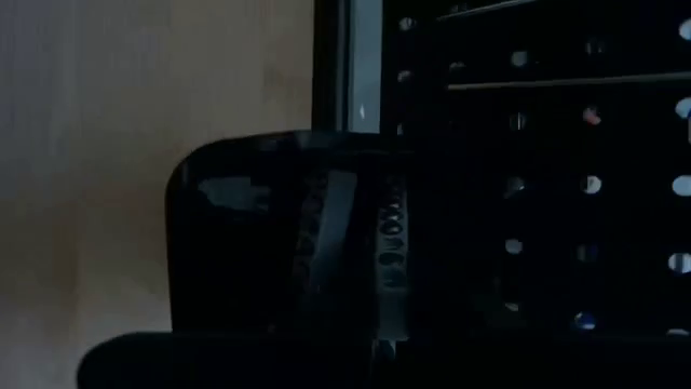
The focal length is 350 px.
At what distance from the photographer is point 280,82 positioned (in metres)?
0.203

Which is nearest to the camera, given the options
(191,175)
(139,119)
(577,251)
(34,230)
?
(191,175)

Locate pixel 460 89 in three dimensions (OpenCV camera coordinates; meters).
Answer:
(0.063, -0.060, 0.194)

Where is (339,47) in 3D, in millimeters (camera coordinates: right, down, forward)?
(-5, -96, 224)

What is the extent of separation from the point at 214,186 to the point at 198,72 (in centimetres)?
9.1

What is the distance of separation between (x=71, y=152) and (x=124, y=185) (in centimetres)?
2.1

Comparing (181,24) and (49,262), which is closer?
(49,262)

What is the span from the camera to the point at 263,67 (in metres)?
0.192

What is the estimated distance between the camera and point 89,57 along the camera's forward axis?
0.125 meters

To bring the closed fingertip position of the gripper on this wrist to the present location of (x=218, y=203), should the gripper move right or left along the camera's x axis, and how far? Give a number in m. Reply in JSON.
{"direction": "left", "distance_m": 0.046}

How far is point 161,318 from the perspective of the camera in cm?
15.0

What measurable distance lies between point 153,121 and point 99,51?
30 mm

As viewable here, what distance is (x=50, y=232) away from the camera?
0.386ft

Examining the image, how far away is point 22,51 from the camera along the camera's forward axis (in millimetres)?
111

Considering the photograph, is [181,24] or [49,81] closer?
[49,81]

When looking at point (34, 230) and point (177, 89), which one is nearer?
point (34, 230)

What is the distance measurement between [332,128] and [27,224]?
6.16 inches

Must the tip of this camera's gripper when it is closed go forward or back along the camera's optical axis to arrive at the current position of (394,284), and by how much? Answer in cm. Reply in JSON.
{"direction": "back", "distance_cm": 2.3}

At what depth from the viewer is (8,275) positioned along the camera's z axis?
0.110 m

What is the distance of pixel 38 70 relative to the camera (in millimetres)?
114

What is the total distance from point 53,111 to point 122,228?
4.7 centimetres

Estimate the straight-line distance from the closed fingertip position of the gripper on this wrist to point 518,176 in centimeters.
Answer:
10.8

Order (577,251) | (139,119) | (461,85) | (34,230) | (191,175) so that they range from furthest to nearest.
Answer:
(461,85) > (577,251) > (139,119) > (34,230) > (191,175)

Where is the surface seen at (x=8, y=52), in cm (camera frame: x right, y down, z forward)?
(-10.6, -4.5, 10.8)

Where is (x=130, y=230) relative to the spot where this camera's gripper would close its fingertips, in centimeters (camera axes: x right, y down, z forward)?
(-9.8, -0.5, 3.0)

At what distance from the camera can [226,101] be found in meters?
0.174

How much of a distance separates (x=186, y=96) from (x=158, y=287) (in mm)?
85
